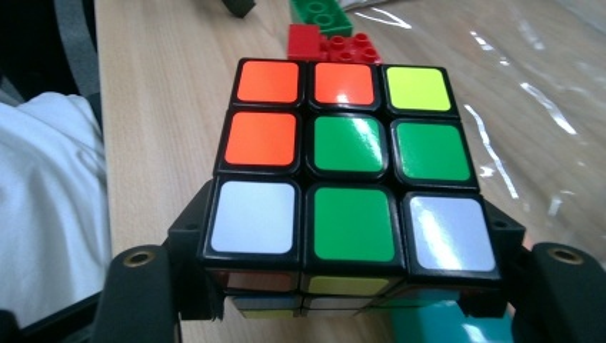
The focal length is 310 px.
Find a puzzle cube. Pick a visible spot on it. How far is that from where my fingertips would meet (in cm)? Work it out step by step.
Where the fingertips would meet: at (327, 189), depth: about 11.2 cm
Puzzle cube: at (343, 162), depth: about 7.2 cm
Ahead = object depth - fingertip depth = 7.2 - 11.2 = -4.0 cm
Right of the fingertips: about 0.1 cm
Down from the fingertips: about -0.9 cm
Straight-line distance = sqrt(ahead^2 + right^2 + down^2) = sqrt((-4.0)^2 + 0.1^2 + (-0.9)^2) = 4.1 cm
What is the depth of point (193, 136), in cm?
18.3
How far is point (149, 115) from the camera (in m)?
0.192
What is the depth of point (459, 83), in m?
0.211
